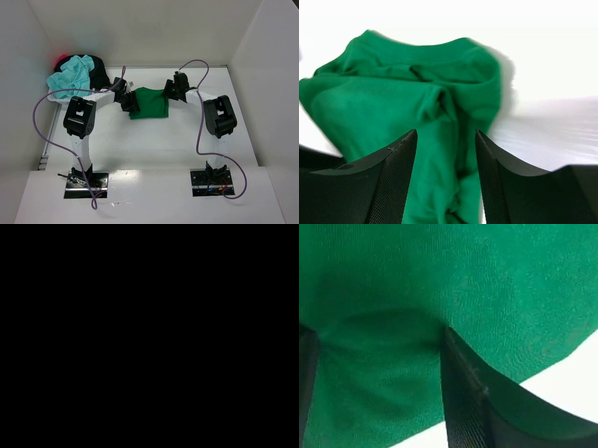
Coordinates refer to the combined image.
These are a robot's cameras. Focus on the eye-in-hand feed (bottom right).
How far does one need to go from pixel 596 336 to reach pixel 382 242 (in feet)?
0.65

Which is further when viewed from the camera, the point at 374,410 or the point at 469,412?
the point at 374,410

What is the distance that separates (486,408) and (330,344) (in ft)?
0.22

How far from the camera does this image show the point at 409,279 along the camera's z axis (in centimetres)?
13.3

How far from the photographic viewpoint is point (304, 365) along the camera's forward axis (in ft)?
0.41

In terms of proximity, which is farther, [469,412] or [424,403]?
[424,403]

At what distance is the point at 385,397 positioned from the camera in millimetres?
158

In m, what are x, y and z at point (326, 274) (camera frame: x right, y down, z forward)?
(-0.034, -0.017, 0.118)

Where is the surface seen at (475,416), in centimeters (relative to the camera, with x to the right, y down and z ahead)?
(0.5, 1.5, 8.7)

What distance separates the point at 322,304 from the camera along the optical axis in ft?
0.40

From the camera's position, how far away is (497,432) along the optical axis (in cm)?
7.1

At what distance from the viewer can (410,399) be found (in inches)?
6.45

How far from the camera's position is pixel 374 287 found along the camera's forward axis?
0.421 feet

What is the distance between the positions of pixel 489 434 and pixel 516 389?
0.96 inches

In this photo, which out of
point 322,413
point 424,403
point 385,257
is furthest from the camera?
point 424,403

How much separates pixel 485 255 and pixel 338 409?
73 mm

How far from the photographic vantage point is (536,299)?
7.16 inches

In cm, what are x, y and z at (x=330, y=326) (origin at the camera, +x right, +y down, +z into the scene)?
(-3.6, -0.3, 13.1)

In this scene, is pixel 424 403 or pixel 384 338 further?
pixel 424 403

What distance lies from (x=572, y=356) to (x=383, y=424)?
153 mm

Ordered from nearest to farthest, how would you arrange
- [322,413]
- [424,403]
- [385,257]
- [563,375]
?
[385,257], [322,413], [424,403], [563,375]

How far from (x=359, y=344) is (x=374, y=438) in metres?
0.04

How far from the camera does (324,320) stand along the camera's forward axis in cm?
12.8
